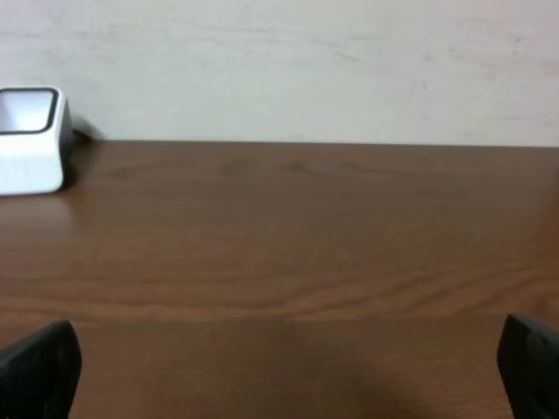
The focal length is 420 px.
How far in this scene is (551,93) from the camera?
0.60m

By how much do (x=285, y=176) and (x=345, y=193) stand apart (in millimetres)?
77

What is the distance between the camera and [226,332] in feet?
1.01

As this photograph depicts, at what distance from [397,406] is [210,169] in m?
0.35

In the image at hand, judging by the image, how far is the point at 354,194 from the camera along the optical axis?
0.49 metres

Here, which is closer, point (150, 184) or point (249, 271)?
point (249, 271)

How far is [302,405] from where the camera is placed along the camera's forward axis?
26.1cm

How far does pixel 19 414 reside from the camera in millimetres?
73

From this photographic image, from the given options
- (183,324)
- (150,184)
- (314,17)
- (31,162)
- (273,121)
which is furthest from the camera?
(273,121)

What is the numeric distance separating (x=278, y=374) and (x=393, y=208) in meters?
0.26

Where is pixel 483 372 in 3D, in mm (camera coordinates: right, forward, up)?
(142, 288, -113)

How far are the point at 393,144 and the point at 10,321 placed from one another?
520mm

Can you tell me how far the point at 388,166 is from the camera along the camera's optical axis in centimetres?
55.9

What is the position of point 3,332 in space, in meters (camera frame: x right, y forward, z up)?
(-0.197, 0.297, -0.088)

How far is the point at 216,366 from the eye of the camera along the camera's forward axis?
28.2 centimetres

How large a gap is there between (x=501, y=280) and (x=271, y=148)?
1.105ft

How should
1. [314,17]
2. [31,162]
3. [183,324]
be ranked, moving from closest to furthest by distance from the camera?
[183,324], [31,162], [314,17]

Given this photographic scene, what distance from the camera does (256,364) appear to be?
0.934 ft

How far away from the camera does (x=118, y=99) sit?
0.56 metres

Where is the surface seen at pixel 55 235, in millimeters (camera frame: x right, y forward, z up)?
(-212, 396, -25)

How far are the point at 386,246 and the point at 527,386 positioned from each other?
1.068ft

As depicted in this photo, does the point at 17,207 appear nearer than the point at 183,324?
No
